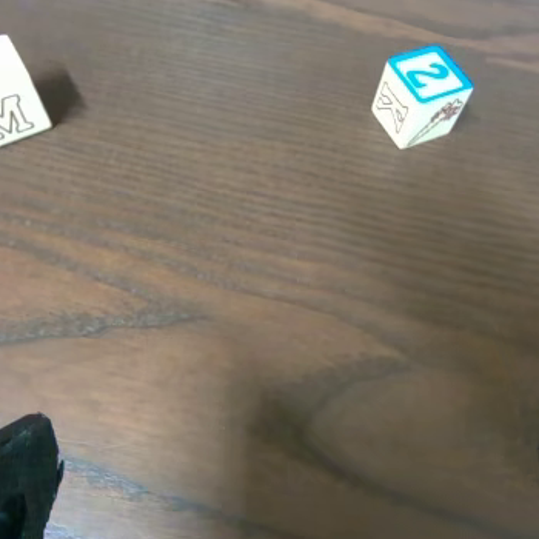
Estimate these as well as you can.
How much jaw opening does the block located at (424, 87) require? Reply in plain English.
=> The block located at (424, 87) measures 4.1 centimeters across.
